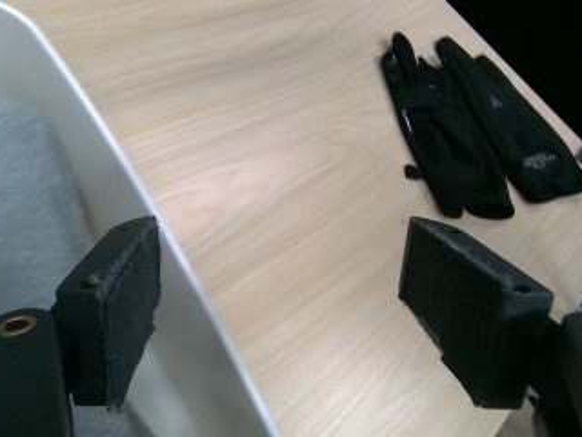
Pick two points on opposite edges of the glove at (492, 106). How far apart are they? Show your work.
Physical size ~ 21.3 cm
Opposite edges: (441, 41), (564, 196)
Apparent size = sqrt((564 - 441)**2 + (196 - 41)**2) = 198 px
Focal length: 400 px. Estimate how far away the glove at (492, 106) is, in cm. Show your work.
Distance = focal length * physical size / apparent size = 400 * 21.3 / 198 = 43.0 cm
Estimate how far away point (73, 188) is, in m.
0.21
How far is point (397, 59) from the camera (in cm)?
40.9
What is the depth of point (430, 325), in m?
0.09
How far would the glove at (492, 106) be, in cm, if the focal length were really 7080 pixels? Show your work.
Distance = focal length * physical size / apparent size = 7080 * 21.3 / 198 = 761.6 cm
